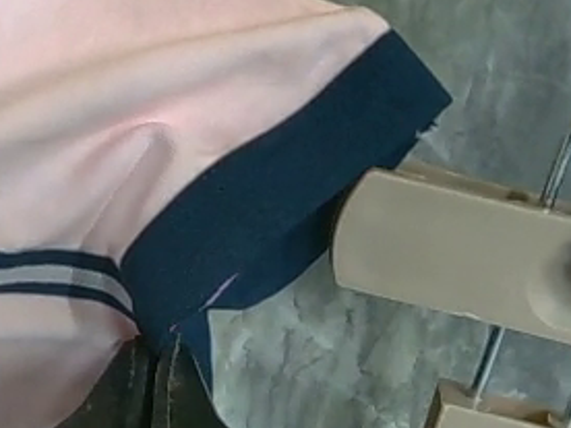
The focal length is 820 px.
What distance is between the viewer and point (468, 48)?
0.660ft

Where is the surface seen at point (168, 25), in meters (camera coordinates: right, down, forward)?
(-0.021, -0.033, 0.144)

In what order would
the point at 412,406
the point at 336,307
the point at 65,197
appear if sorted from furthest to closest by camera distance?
1. the point at 412,406
2. the point at 336,307
3. the point at 65,197

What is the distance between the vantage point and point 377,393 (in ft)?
0.70

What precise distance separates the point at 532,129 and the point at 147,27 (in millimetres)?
119

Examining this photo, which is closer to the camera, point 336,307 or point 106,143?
point 106,143

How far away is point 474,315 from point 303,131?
4.2 cm

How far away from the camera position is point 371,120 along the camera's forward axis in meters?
0.14

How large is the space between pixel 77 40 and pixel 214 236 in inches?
1.63

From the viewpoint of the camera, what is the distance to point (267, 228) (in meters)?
0.14

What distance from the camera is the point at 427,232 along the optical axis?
133 mm

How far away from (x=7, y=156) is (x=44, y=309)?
30 millimetres

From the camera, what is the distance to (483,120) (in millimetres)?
210

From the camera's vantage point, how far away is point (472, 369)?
23.3cm

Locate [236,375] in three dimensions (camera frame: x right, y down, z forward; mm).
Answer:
(-11, 36, 182)

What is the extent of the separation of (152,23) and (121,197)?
31mm

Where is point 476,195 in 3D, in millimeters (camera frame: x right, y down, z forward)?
(30, -3, 133)

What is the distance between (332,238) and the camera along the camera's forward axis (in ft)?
0.45

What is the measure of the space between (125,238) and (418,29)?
8.8 cm

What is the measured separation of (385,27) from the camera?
148 millimetres

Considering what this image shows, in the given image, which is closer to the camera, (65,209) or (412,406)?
(65,209)

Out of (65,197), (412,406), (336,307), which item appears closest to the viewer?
(65,197)
